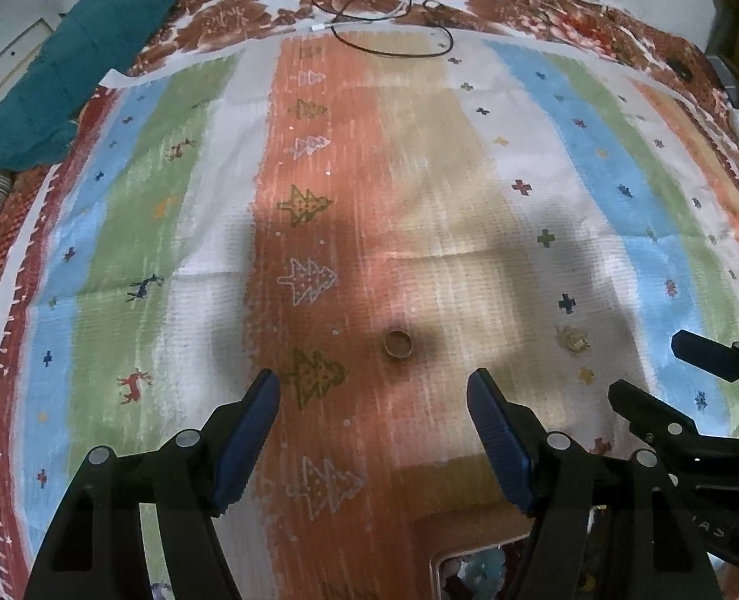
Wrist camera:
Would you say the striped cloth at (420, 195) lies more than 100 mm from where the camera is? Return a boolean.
true
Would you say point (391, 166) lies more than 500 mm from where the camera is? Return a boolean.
false
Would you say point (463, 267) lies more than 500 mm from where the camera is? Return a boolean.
false
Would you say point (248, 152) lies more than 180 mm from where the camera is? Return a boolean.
true
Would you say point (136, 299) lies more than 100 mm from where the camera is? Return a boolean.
true
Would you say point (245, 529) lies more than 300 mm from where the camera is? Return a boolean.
false
